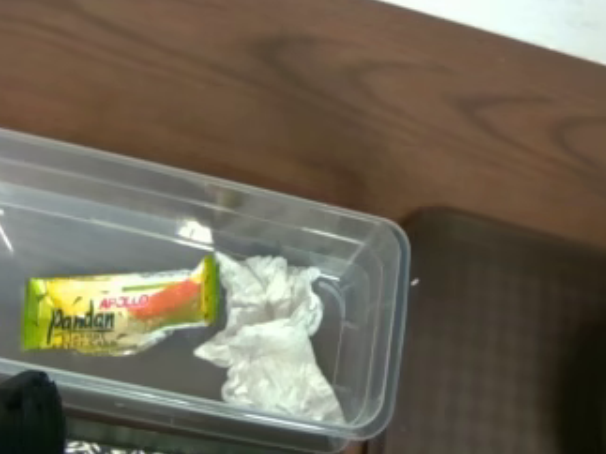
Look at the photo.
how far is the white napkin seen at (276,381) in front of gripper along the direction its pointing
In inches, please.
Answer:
approx. 9.0 in
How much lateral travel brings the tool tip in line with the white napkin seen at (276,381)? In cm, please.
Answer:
left 3.3 cm
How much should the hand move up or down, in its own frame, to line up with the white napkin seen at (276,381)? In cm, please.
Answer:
down 21.7 cm
